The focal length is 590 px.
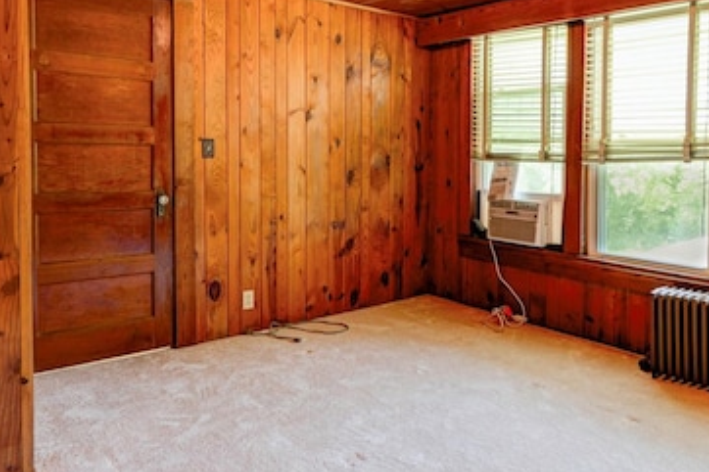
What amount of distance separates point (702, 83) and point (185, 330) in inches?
134

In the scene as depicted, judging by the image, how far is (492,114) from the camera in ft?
14.1

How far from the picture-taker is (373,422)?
9.03ft

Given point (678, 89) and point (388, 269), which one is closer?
point (678, 89)

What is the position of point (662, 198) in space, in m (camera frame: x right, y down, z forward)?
(1.87, -0.22, 3.30)

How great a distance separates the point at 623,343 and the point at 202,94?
3.03m

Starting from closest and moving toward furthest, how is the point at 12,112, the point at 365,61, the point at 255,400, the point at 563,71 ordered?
the point at 12,112 < the point at 255,400 < the point at 563,71 < the point at 365,61

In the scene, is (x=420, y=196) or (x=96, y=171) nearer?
(x=96, y=171)

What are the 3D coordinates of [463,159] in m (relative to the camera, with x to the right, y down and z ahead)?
(0.88, -0.61, 4.57)

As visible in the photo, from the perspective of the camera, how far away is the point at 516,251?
4.17 m

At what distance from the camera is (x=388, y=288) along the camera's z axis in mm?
4832

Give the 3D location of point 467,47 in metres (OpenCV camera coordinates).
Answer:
(0.89, -1.48, 4.41)

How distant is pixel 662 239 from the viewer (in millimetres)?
3329

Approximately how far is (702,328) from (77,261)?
339 cm

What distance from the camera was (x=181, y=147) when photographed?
3742mm

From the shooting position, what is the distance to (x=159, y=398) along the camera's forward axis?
314 cm

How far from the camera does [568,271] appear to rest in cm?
379

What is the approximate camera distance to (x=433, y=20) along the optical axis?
15.0 ft

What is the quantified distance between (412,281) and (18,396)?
3.13 meters

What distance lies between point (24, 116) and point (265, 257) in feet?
6.93

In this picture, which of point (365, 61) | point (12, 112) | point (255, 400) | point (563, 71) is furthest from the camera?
point (365, 61)

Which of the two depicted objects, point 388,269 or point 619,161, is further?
point 388,269

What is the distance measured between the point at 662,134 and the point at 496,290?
172cm
